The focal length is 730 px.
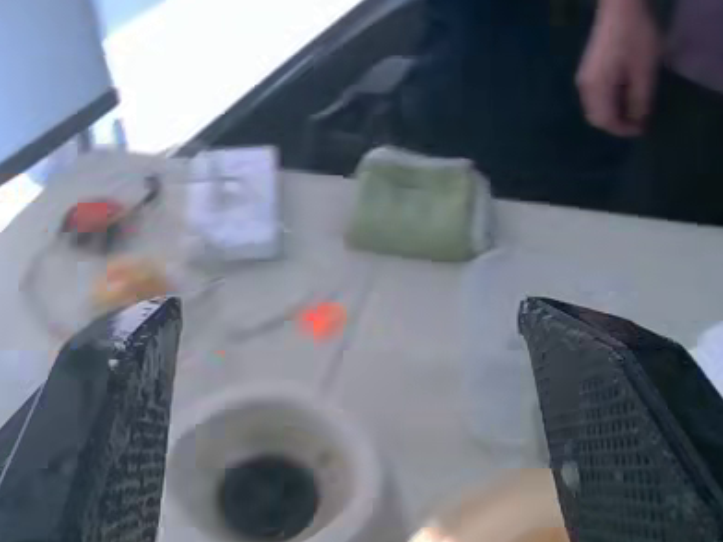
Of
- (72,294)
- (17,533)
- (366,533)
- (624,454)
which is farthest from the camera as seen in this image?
(72,294)

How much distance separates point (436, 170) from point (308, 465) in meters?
0.463

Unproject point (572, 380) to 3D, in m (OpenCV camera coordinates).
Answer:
(0.025, 0.013, 0.091)

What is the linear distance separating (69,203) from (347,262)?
0.302 meters

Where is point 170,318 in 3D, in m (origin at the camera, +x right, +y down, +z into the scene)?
(-0.025, 0.006, 0.095)

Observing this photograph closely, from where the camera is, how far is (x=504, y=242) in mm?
711

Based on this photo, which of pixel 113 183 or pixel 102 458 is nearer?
pixel 102 458

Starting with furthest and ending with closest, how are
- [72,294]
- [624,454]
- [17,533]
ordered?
[72,294] → [624,454] → [17,533]

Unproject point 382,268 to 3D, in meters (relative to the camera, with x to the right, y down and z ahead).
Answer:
(0.017, -0.003, 0.670)

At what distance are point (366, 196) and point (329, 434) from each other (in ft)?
1.359

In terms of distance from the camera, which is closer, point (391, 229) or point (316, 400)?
point (316, 400)

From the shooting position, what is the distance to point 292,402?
34.1 cm

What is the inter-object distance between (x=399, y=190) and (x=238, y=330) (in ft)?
0.747

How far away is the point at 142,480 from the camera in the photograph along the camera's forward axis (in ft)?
0.259

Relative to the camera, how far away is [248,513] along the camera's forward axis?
0.315 meters

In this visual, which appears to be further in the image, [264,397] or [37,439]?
[264,397]

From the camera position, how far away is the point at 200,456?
0.330 m

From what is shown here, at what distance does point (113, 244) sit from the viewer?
2.181 feet

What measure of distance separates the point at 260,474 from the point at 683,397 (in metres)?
0.280

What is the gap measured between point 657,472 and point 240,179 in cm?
69.2

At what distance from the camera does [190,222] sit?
677mm

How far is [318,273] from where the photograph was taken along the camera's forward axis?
0.663 meters

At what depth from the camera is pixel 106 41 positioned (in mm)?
1036
